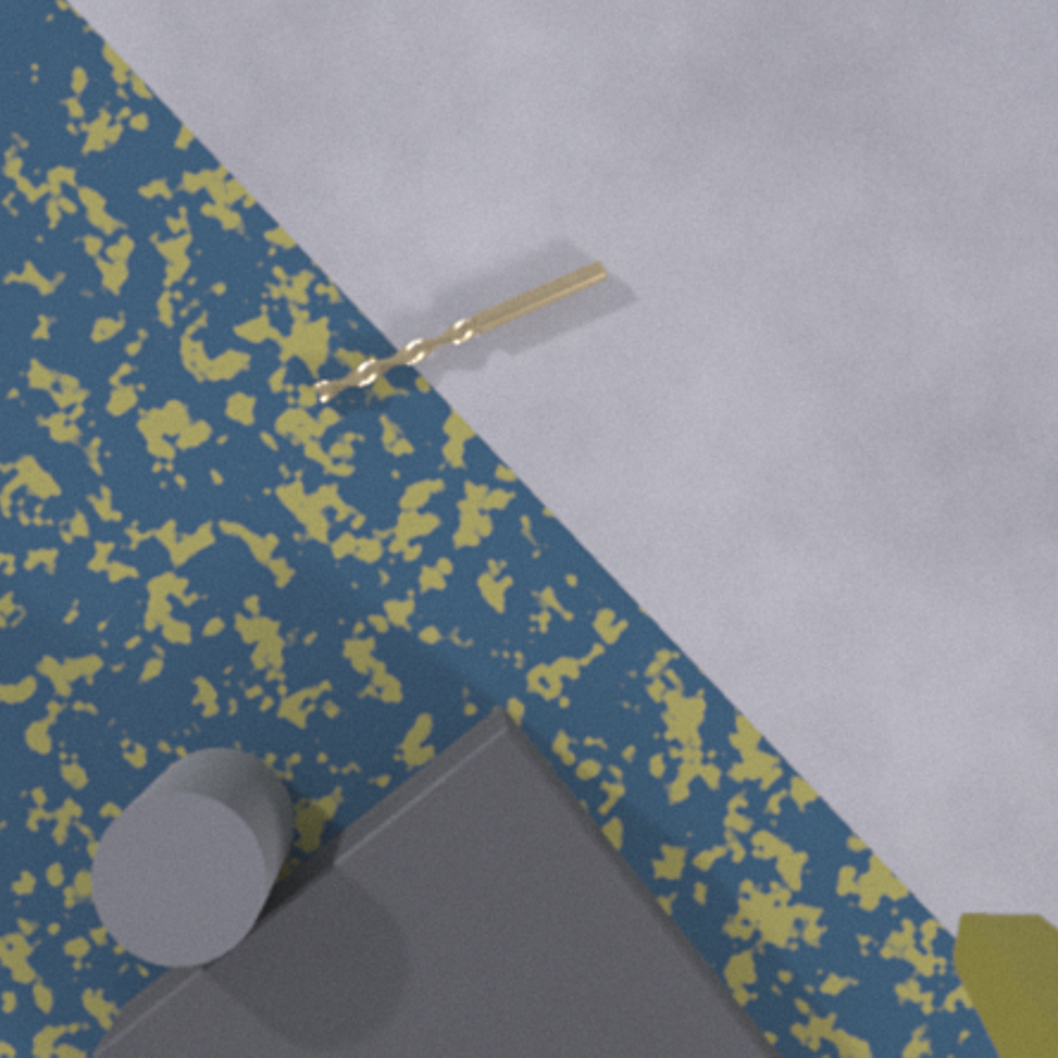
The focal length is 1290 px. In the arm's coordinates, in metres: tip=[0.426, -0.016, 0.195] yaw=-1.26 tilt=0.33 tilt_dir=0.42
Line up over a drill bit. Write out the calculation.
Drill bit: pixel (473, 327)
Where the gripper would land: (435, 671)
Gap right in the picture ≈ 0.006 m
Gap up in the picture ≈ 0.071 m
Picture right, in the arm's axes = (cos(yaw), sin(yaw)) = (cos(-1.26), sin(-1.26)) = (0.306, -0.952)
Picture up, in the arm's axes = (-sin(yaw), cos(yaw)) = (0.952, 0.306)
Move = gap right × picture right + gap up × picture up = 0.006 × (0.306, -0.952) + 0.071 × (0.952, 0.306) = (0.069, 0.016) m
New position = tip + move = (0.426, -0.016) + (0.069, 0.016) = (0.495, 0.000) m
Length of the move = √(0.069² + 0.016²) = 0.071 m
Lined up before moving (within 0.02 m)? 0.071 ≥ 0.02, so no
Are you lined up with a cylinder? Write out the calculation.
Cylinder: pixel (194, 859)
Where the gripper would land: (435, 671)
Gap right in the picture ≈ -0.042 m
Gap up in the picture ≈ -0.029 m
Picture right, in the arm's axes = (cos(yaw), sin(yaw)) = (cos(-1.26), sin(-1.26)) = (0.306, -0.952)
Picture up, in the arm's axes = (-sin(yaw), cos(yaw)) = (0.952, 0.306)
Move = gap right × picture right + gap up × picture up = -0.042 × (0.306, -0.952) + (-0.029) × (0.952, 0.306) = (-0.040, 0.031) m
New position = tip + move = (0.426, -0.016) + (-0.040, 0.031) = (0.386, 0.015) m
Length of the move = √((-0.040)² + 0.031²) = 0.051 m
Lined up (within 0.02 m)? 0.051 ≥ 0.02, so no
